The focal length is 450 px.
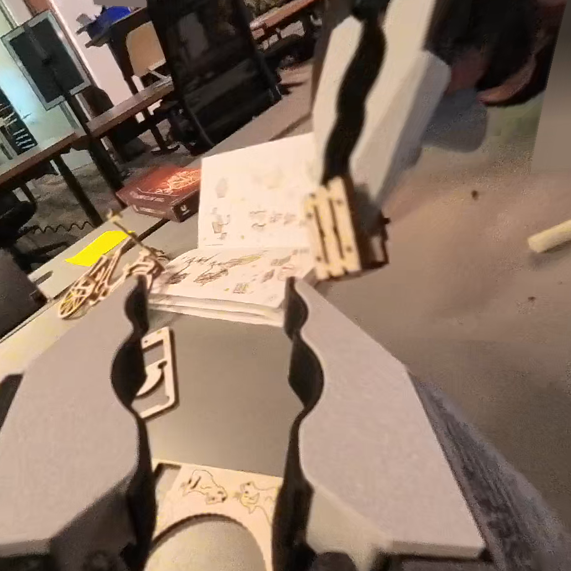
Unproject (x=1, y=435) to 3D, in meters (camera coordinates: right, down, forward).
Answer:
(-0.050, 0.026, 0.070)

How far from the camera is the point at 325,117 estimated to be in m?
0.22

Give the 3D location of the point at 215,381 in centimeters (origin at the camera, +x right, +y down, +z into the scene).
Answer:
(-4.5, 6.0, 26.5)

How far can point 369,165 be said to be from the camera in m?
0.18

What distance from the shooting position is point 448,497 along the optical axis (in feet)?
0.23

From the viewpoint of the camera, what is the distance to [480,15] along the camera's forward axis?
195mm

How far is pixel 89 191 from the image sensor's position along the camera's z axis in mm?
4683

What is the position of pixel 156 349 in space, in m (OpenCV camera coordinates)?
(-0.099, 0.049, 0.319)

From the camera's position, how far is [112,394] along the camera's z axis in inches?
3.21

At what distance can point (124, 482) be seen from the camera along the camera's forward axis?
65 mm

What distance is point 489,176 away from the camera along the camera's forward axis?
0.35m

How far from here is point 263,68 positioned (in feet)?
7.60
